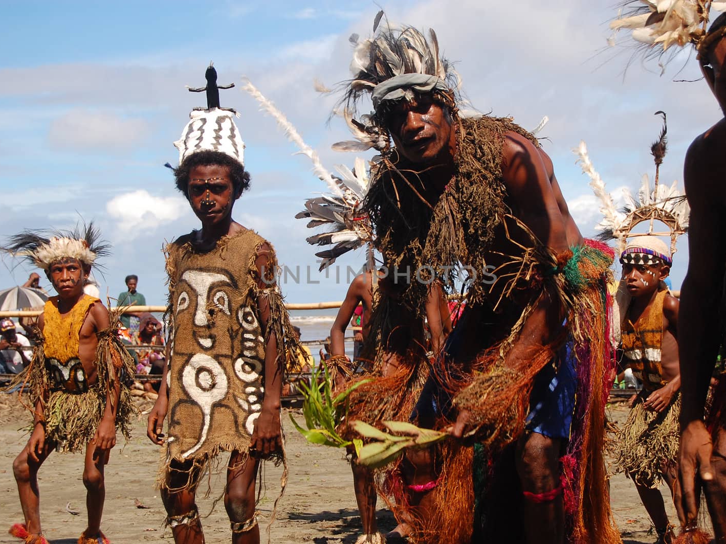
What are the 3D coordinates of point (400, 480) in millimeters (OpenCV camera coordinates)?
(166, 917, 4017)

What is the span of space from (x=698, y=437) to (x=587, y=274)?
0.87 metres

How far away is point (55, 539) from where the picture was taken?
5989 mm

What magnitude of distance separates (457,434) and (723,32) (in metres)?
1.52

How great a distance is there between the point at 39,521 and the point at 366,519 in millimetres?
2088

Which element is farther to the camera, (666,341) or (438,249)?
(666,341)

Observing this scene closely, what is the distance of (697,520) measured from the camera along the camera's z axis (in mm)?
2984

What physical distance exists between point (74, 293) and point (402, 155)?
3480mm

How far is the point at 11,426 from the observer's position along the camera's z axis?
1150 cm

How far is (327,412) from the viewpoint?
325cm

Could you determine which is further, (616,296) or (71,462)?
(71,462)

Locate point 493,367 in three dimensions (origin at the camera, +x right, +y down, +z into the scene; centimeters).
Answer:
(48, 35, 337)

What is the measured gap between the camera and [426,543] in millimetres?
3826

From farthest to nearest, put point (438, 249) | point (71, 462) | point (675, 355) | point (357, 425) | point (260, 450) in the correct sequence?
point (71, 462) → point (675, 355) → point (260, 450) → point (438, 249) → point (357, 425)

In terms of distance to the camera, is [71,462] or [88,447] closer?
[88,447]

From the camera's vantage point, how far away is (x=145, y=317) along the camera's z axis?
13.5 meters

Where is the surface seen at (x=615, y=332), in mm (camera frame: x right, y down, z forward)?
(1684, 404, 6076)

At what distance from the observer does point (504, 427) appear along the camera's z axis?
10.5 ft

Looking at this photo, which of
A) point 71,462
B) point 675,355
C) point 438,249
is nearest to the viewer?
point 438,249

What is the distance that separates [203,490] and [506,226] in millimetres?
4710

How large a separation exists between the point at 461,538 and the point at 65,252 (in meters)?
3.83

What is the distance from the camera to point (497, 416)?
3.16 metres

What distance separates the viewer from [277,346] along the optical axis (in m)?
4.59
